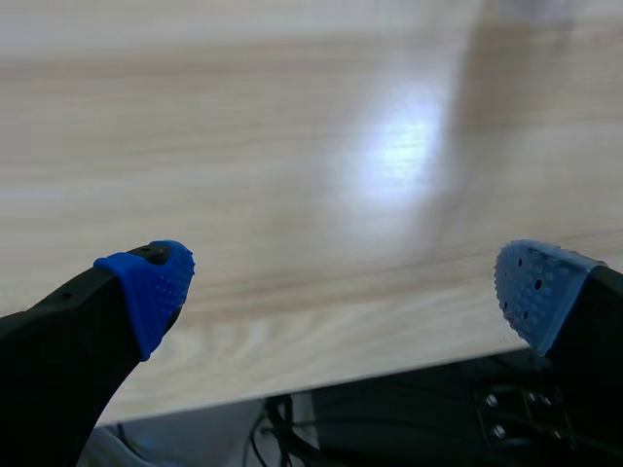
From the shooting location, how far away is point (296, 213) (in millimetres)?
207

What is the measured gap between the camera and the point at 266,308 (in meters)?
0.193

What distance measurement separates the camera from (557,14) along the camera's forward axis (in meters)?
0.259

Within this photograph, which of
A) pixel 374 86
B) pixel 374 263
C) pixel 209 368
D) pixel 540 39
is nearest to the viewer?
pixel 209 368

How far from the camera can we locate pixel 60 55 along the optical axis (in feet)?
0.719

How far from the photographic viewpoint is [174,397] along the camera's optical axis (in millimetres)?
179

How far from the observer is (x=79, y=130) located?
8.21 inches

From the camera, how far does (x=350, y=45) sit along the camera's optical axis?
9.40 inches

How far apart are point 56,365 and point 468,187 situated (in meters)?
0.210

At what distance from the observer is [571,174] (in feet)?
0.747

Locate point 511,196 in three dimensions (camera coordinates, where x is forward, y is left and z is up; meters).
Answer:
(0.221, -0.114, 0.026)

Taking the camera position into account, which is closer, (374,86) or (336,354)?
(336,354)

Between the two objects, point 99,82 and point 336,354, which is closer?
point 336,354

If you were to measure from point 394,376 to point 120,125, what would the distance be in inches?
8.11

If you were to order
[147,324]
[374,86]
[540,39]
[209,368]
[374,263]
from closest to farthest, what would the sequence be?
[147,324], [209,368], [374,263], [374,86], [540,39]

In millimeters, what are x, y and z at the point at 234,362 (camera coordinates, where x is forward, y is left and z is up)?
(185, 39, -59)

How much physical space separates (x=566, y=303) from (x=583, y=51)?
0.253 meters

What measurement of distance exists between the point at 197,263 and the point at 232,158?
6.1 cm

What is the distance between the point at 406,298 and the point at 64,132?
0.674 feet

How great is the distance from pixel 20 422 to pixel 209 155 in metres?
0.170

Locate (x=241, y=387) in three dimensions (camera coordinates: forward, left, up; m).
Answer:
(0.182, 0.035, -0.070)

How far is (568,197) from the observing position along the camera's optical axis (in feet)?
0.734
